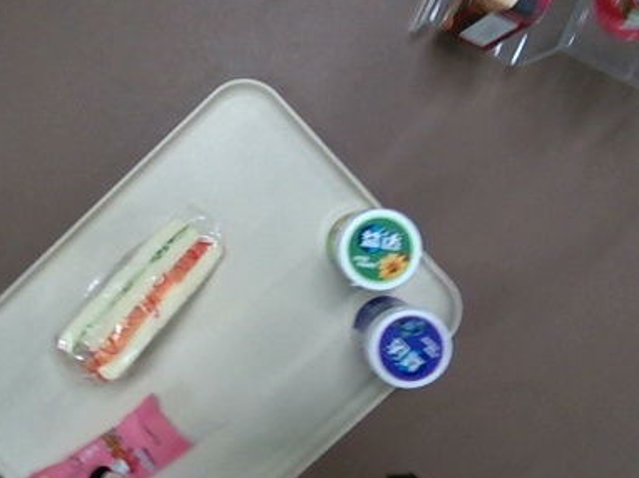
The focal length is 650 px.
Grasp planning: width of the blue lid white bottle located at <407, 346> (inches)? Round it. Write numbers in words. two inches
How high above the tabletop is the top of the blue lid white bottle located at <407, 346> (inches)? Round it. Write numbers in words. three inches
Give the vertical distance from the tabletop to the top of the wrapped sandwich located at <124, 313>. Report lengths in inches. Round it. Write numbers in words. four inches
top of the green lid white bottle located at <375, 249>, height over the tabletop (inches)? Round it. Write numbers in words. three inches
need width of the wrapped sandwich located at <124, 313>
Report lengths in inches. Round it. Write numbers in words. two inches
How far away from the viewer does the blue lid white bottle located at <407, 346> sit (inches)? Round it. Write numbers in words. seventeen inches
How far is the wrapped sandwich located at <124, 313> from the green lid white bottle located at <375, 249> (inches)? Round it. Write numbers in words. seven inches
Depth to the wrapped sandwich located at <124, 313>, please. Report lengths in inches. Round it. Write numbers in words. eighteen inches
